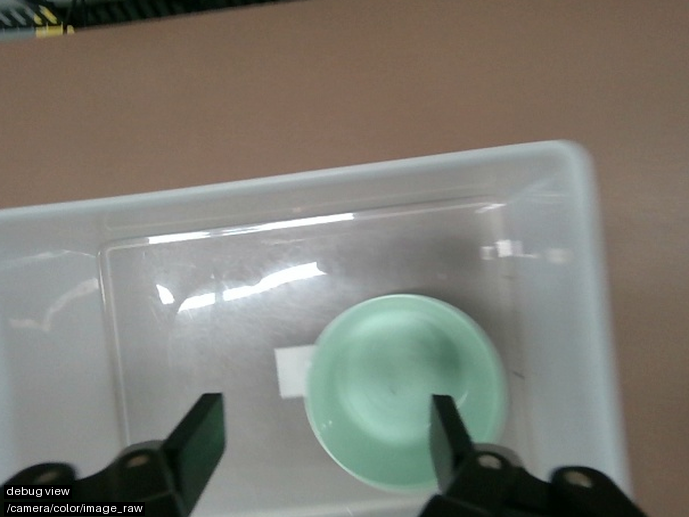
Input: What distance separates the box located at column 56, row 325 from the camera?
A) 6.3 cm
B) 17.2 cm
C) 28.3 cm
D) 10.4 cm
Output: C) 28.3 cm
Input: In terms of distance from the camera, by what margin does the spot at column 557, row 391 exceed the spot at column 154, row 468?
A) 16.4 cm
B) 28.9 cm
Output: A) 16.4 cm
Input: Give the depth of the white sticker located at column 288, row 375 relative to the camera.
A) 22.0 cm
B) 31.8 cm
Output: B) 31.8 cm
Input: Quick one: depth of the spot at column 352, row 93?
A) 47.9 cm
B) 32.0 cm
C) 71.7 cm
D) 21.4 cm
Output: B) 32.0 cm
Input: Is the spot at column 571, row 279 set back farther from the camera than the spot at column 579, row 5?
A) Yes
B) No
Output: B) No
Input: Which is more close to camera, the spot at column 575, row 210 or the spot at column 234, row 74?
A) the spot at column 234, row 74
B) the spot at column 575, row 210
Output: B) the spot at column 575, row 210
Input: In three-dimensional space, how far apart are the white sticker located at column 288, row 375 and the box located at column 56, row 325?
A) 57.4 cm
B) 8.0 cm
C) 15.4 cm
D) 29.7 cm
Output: C) 15.4 cm
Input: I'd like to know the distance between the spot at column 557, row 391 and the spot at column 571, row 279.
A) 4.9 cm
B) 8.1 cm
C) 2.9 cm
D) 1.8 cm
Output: B) 8.1 cm
